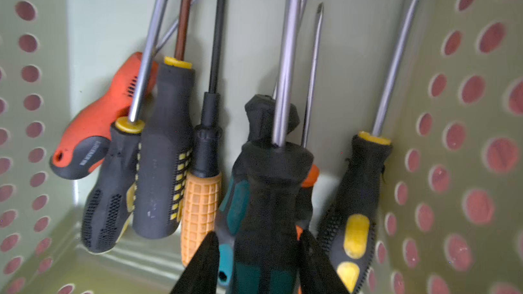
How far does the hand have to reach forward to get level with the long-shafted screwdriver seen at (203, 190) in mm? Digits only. 27
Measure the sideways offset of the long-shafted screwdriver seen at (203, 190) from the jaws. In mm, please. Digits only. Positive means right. -33
